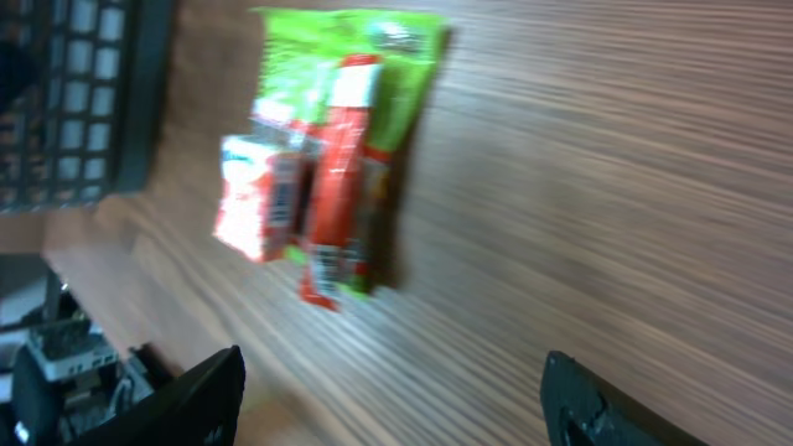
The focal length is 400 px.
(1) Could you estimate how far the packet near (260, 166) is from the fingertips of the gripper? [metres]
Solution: Looks like 0.181 m.
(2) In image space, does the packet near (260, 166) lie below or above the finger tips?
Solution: The packet near (260, 166) appears above the finger tips in the picture.
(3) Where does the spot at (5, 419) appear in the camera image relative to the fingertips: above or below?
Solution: The spot at (5, 419) appears below the fingertips in the camera image.
